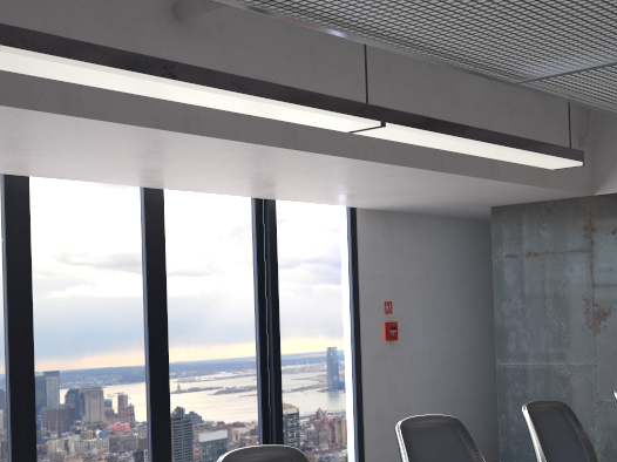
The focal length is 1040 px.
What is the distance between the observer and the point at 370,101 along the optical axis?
650cm

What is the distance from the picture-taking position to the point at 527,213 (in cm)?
914

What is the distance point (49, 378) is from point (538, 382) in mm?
4291

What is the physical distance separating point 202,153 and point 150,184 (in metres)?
1.35

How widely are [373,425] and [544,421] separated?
4.71m

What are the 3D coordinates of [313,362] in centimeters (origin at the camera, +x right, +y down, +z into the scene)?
(4, 112, 876)

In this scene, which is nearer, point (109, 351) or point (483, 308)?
point (109, 351)

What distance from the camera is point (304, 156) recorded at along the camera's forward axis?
618cm

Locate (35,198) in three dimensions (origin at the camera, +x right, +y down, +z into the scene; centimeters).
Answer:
(-180, -21, 691)

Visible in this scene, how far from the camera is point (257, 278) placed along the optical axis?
27.6 feet

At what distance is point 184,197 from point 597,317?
3565mm

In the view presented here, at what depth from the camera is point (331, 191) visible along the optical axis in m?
7.91

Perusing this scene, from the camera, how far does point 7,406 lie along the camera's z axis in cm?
661

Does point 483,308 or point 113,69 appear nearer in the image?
point 113,69

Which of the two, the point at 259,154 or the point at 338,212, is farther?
the point at 338,212

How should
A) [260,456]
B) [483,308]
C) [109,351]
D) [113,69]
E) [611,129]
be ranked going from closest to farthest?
[260,456] → [113,69] → [109,351] → [611,129] → [483,308]

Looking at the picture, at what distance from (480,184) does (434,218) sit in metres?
2.46

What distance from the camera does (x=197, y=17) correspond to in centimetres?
545

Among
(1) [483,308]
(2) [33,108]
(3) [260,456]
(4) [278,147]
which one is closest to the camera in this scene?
(3) [260,456]

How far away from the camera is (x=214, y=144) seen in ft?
18.6

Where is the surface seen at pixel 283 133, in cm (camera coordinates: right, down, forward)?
(-14, -55, 588)

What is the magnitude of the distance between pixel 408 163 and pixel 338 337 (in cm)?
267

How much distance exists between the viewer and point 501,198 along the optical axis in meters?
8.76
